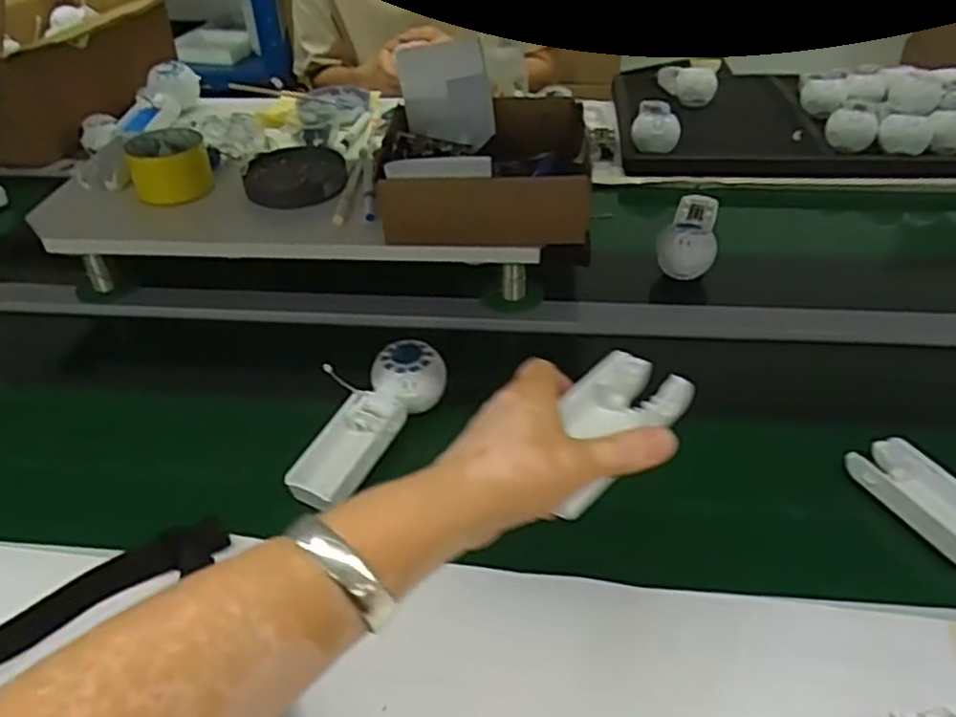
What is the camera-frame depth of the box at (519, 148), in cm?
79.0
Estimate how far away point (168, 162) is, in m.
0.82
